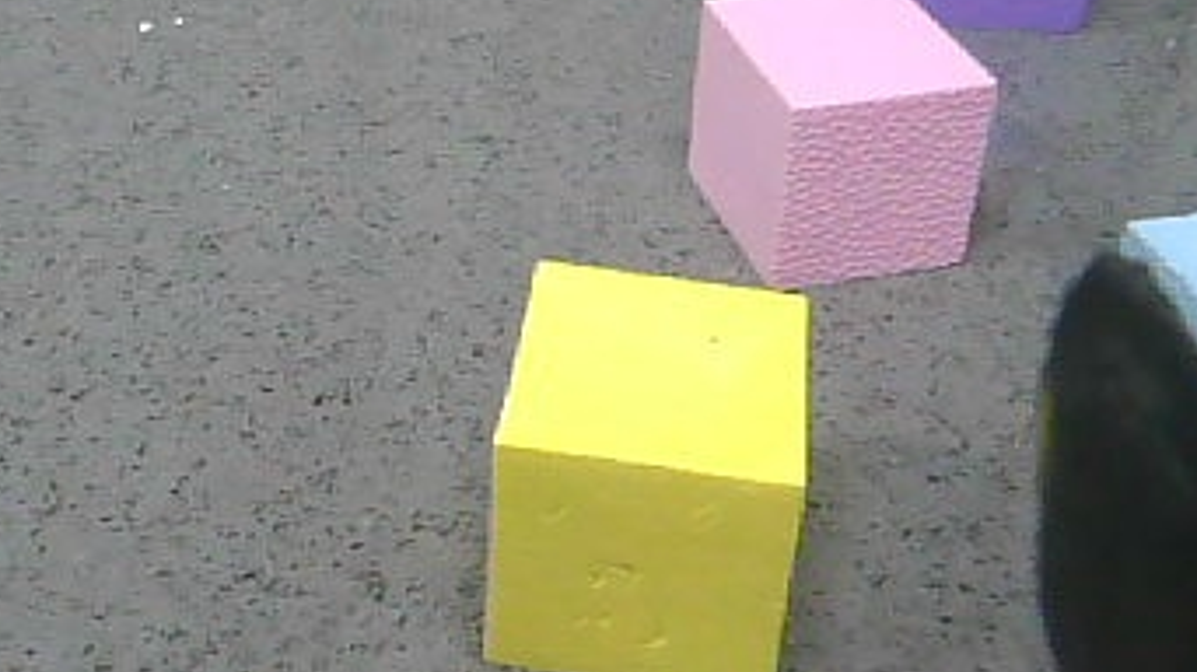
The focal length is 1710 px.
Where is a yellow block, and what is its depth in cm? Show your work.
Location: (649, 509)
Opposite edges: (496, 462), (801, 502)
Size in the image = sqrt((801 - 496)^2 + (502 - 462)^2) = 308 px
Physical size ≈ 5.8 cm
Depth = focal length * physical size / size in the image = 1710 * 5.8 / 308 = 32.2 cm
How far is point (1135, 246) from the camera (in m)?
0.40
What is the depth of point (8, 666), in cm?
35.6
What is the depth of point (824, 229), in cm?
46.4
